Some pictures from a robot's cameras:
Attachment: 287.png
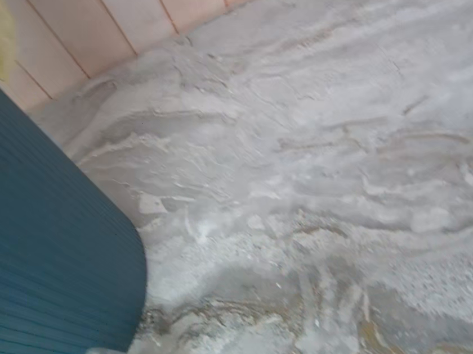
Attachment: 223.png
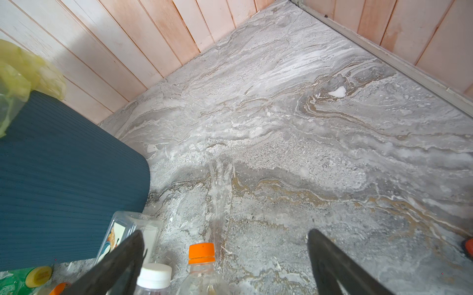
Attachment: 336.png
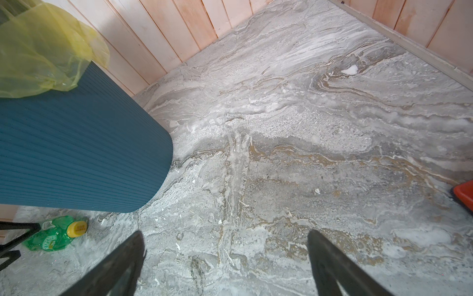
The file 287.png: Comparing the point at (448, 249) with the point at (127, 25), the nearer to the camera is the point at (448, 249).
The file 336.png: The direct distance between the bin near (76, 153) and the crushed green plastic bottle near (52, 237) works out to 0.321 m.
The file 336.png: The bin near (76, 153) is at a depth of 0.203 m.
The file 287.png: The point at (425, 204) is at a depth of 0.266 m.
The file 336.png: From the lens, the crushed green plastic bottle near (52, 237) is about 0.370 m away.
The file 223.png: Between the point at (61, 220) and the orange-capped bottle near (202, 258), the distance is 0.175 m.
